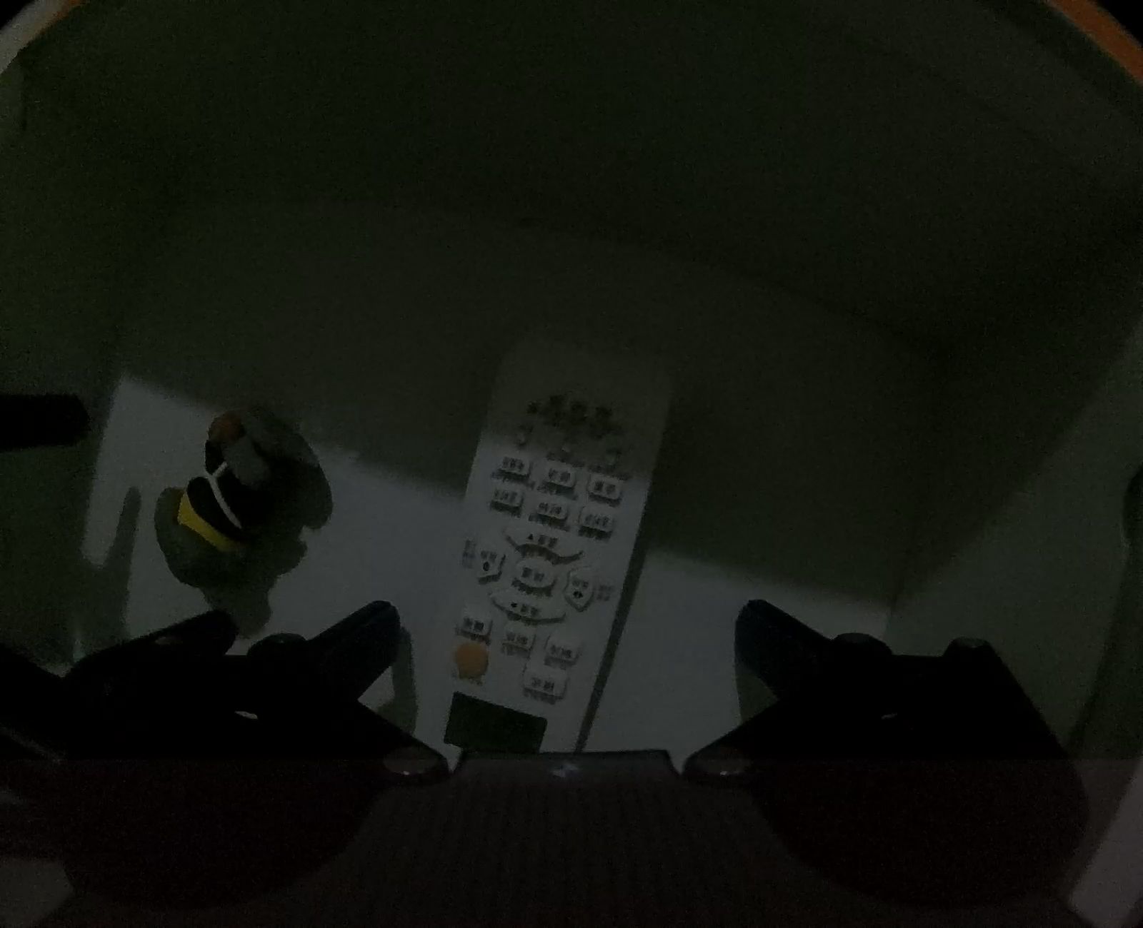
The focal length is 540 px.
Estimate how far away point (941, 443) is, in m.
0.151
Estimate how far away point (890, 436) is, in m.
0.159
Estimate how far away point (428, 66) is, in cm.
10.1
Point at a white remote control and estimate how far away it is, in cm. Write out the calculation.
Position in the image: (569, 442)
Endpoints: (463, 535), (626, 574)
Span in the image = √((626 - 463)² + (574 - 535)²) = 168 px
Physical span ≈ 4.6 cm
Distance = focal length × physical span / span in the image = 540 × 4.6 / 168 = 14.8 cm
